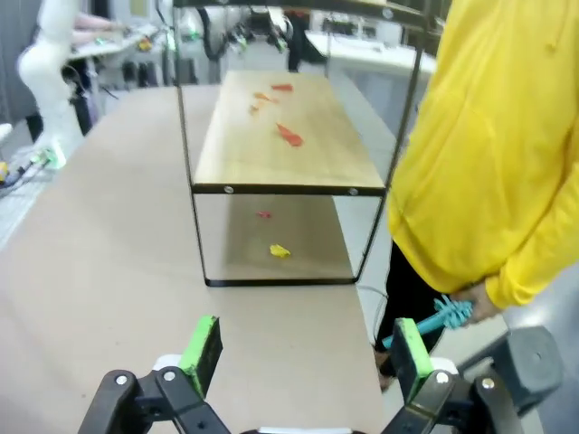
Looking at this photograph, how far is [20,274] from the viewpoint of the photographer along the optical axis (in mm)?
388

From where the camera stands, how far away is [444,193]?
0.52 meters

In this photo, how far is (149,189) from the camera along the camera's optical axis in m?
0.57

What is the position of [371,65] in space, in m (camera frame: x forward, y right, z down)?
(1.540, 0.435, -0.839)

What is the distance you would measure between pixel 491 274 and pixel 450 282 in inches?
3.63

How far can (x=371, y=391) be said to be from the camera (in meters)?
0.32

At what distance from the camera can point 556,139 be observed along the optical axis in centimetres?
33.8

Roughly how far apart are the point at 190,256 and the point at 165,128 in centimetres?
44.6

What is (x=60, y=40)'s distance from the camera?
637 millimetres

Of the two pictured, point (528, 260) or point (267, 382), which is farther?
point (528, 260)

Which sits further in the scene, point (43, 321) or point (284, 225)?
point (284, 225)

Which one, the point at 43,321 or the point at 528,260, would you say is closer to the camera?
the point at 43,321

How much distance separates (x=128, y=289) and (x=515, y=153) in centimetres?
57.9

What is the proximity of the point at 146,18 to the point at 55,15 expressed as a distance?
2.74 metres

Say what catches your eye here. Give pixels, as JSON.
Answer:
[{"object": "teal brush", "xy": [435, 318]}]

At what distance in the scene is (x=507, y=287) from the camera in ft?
1.47

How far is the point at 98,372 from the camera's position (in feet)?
1.00

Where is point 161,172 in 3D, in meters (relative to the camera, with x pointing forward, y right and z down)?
(0.609, -0.252, -0.105)
